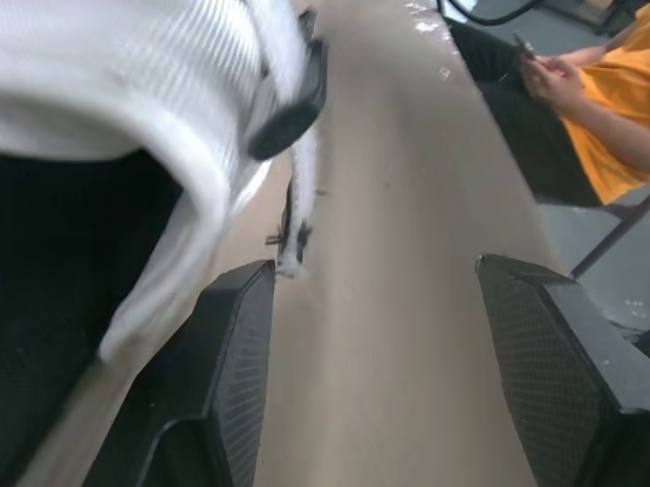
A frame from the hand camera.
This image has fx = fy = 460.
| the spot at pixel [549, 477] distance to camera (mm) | 69 |
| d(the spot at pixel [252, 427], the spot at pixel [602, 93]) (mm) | 1047 |
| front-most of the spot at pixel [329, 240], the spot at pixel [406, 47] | spot at pixel [329, 240] |
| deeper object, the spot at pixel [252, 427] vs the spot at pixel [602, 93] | spot at pixel [602, 93] |
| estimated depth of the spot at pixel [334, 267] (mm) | 155 |
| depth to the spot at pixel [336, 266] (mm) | 155 |
